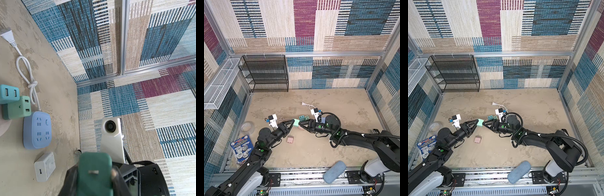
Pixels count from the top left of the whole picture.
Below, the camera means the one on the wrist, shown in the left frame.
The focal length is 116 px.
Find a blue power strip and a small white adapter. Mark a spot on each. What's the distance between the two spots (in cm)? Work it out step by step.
Blue power strip: pixel (37, 130), depth: about 32.6 cm
Small white adapter: pixel (44, 166), depth: about 32.9 cm
Gap across the image: about 9.8 cm
Depth gap = 32.9 - 32.6 = 0.3 cm
Distance = sqrt(gap across the image^2 + depth gap^2) = sqrt(9.8^2 + 0.3^2) = 9.8 cm
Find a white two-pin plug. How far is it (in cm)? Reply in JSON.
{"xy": [7, 35], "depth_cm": 29.6}
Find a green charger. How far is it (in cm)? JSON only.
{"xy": [16, 108], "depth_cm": 23.0}
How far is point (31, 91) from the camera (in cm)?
35.3
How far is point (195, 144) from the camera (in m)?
0.668
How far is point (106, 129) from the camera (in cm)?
21.8
